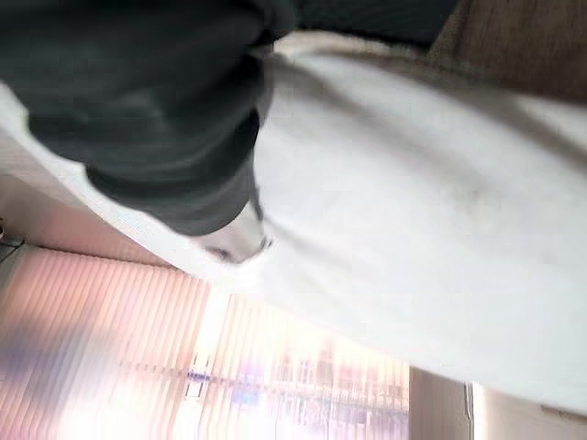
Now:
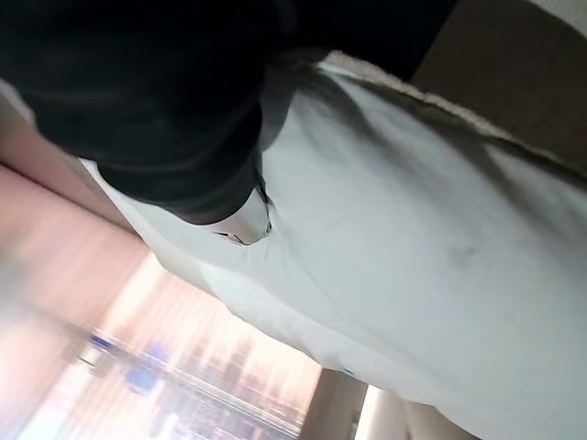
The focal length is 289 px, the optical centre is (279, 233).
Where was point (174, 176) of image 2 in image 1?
moved
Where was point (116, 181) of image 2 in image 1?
on the gripper
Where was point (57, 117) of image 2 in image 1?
on the gripper
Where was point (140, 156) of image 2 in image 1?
on the gripper
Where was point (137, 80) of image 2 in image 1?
on the gripper
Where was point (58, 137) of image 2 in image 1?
on the gripper
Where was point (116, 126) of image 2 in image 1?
on the gripper
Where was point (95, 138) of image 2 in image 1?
on the gripper
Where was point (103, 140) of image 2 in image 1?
on the gripper
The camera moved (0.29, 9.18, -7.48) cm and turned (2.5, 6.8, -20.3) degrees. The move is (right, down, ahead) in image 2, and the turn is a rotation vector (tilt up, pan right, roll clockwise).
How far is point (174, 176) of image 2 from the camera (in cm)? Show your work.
In image 1: it moved, so can't triangulate
Estimated depth ≈ 8.3 cm
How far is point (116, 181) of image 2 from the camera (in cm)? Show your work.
In image 1: it moves with the camera, so can't triangulate
Estimated depth ≈ 8.7 cm
